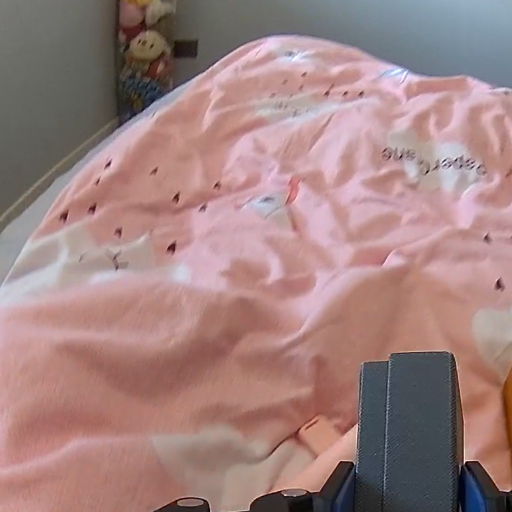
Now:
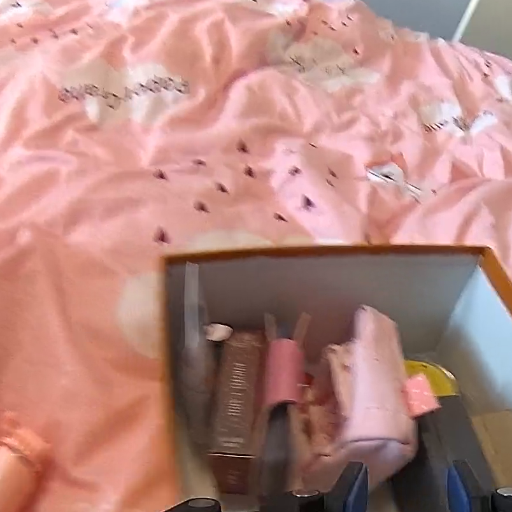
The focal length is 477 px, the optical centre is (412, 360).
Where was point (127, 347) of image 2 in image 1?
[477, 356]
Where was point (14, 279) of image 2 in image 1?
[400, 286]
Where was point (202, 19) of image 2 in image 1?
[485, 111]
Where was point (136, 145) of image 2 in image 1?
[451, 209]
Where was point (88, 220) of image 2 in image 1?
[442, 258]
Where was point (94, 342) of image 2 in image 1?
[457, 346]
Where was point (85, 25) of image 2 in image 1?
[371, 90]
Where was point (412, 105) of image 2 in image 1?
out of view
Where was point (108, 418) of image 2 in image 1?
[467, 398]
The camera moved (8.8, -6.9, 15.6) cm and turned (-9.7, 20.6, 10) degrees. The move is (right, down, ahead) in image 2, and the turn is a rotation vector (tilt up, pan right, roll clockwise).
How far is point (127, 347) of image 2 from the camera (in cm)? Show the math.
Same point in image 1: (477, 356)
Lens distortion: too large to triangulate
Depth ≈ 28.2 cm
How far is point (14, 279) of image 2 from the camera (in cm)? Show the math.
Same point in image 1: (400, 286)
Lens distortion: too large to triangulate
Depth ≈ 23.3 cm
